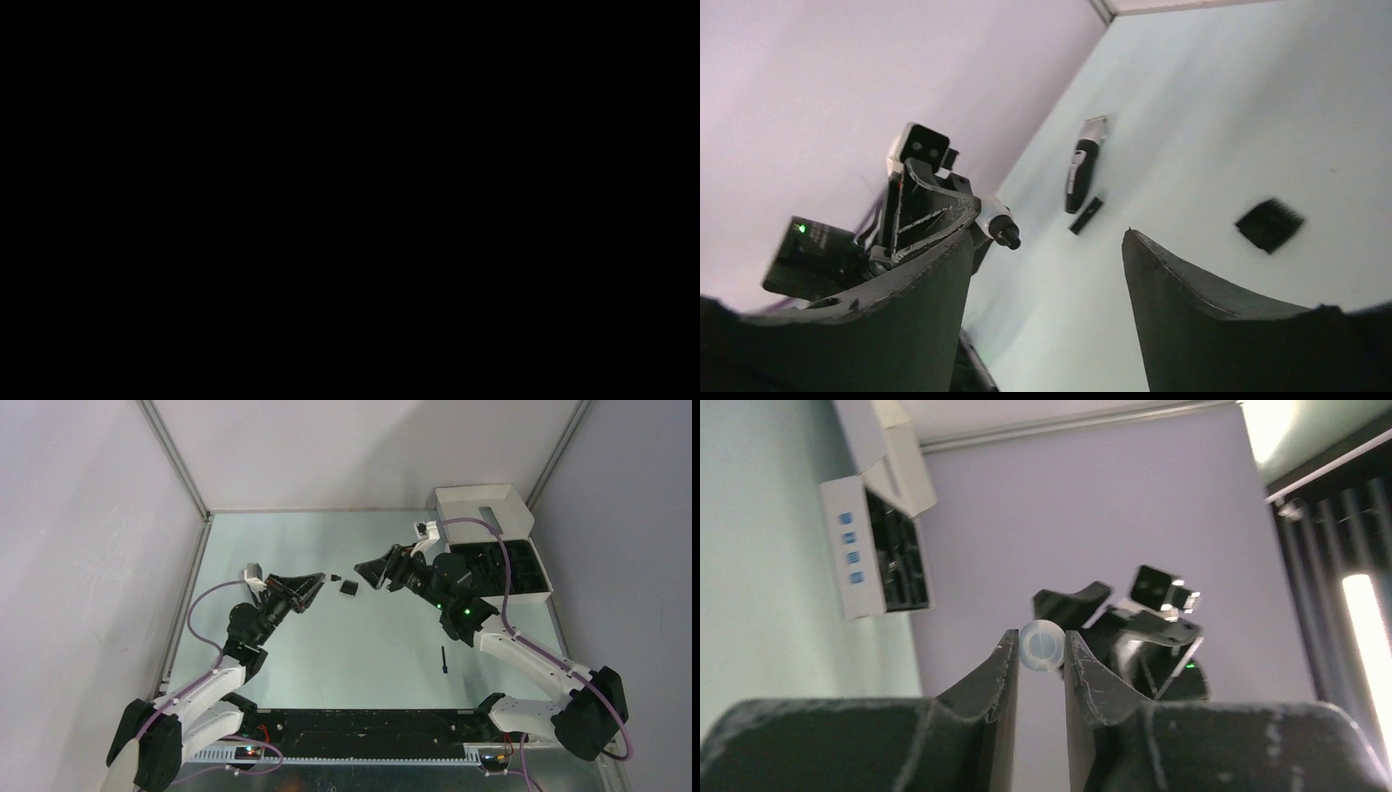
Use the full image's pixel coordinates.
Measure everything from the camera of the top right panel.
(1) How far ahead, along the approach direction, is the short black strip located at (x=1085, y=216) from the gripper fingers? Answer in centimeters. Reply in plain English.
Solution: In the pointing direction, the distance still to close between the jaws and the short black strip located at (x=1085, y=216) is 23.6 centimeters.
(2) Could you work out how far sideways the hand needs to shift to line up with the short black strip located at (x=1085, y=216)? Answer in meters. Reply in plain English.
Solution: Lining my fingers up with the short black strip located at (x=1085, y=216) takes a sideways move of 0.056 meters right.
